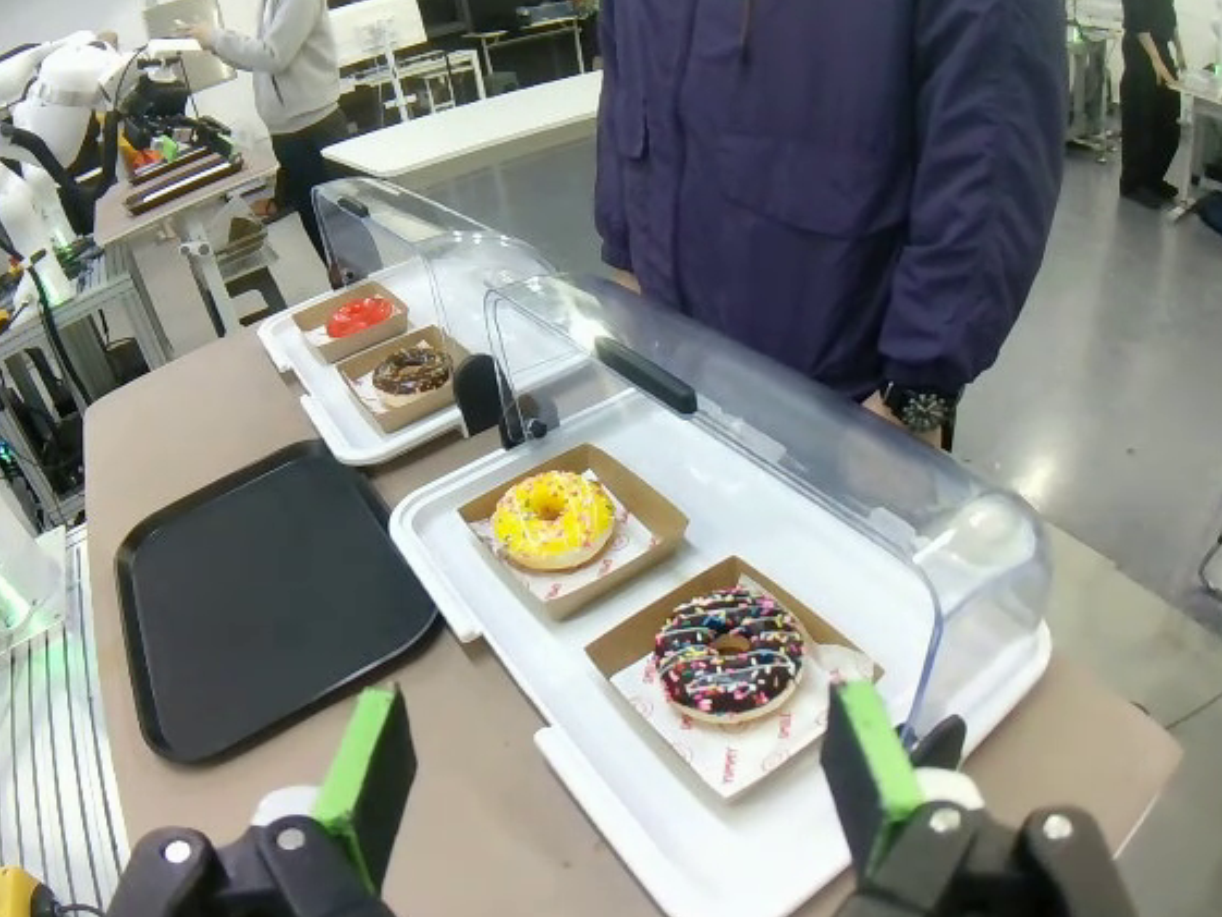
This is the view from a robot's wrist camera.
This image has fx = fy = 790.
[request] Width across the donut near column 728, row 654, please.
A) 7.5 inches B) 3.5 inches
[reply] B) 3.5 inches
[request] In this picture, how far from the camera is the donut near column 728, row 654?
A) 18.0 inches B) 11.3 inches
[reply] A) 18.0 inches
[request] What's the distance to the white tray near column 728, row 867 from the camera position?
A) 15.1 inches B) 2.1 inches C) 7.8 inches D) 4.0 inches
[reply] A) 15.1 inches
